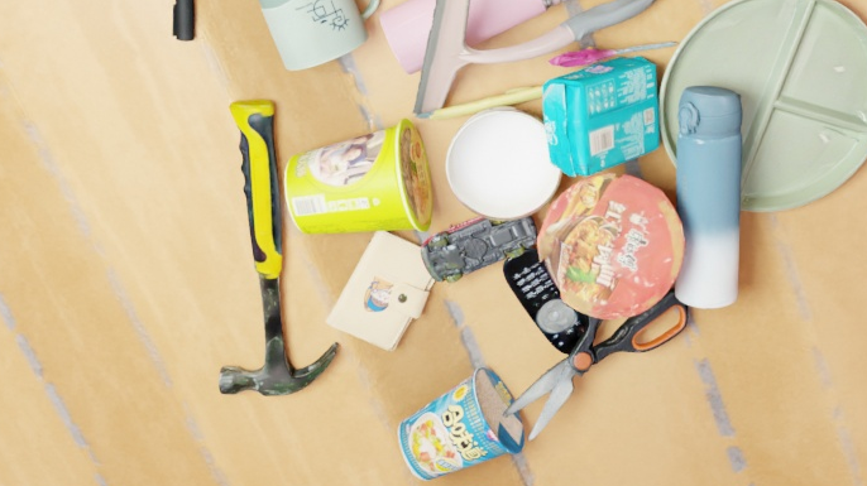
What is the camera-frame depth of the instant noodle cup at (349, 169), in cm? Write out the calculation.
Edge pixels: (283, 178), (432, 178)
Actual size parallel to the image plane: about 14.6 cm
Size in pixels = 432 - 283 = 149 px
Focal length: about 1160 px
Depth = focal length * actual size / size in pixels = 1160 * 14.6 / 149 = 113.7 cm
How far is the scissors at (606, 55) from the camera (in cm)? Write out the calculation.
Edge pixels: (552, 65), (677, 41)
Actual size parallel to the image plane: about 12.2 cm
Size in pixels = sqrt((677 - 552)^2 + (65 - 41)^2) = 127 px
Depth = focal length * actual size / size in pixels = 1160 * 12.2 / 127 = 111.4 cm
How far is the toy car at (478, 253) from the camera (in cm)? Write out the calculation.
Edge pixels: (425, 266), (533, 220)
Actual size parallel to the image plane: about 12.0 cm
Size in pixels = sqrt((533 - 425)^2 + (266 - 220)^2) = 117 px
Depth = focal length * actual size / size in pixels = 1160 * 12.0 / 117 = 119.0 cm
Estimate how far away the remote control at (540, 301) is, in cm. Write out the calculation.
Edge pixels: (507, 258), (576, 347)
Actual size parallel to the image plane: about 11.8 cm
Size in pixels = sqrt((576 - 507)^2 + (347 - 258)^2) = 113 px
Depth = focal length * actual size / size in pixels = 1160 * 11.8 / 113 = 121.1 cm
